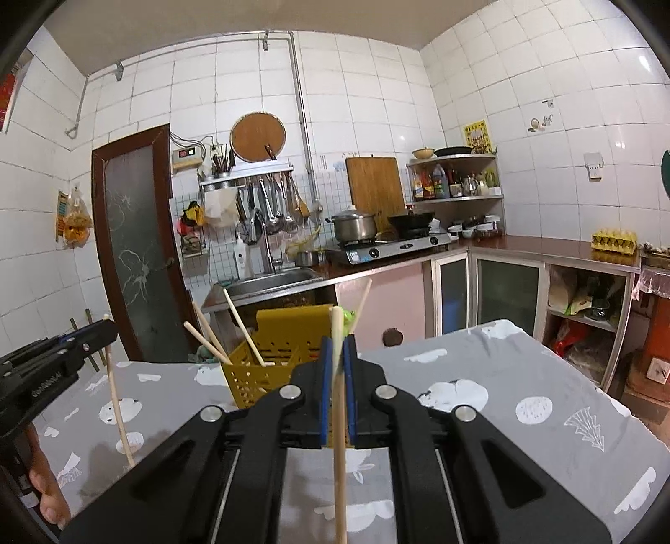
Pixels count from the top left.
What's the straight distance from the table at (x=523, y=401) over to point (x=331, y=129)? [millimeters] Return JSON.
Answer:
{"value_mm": 1850}
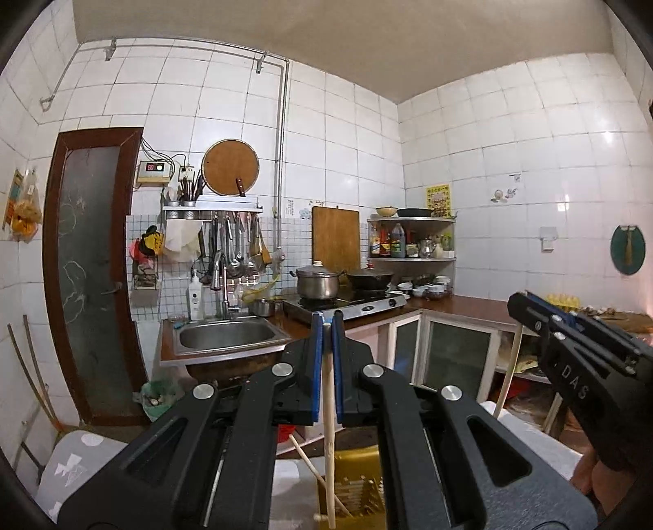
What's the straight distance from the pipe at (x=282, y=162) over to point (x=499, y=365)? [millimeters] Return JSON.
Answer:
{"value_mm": 1871}
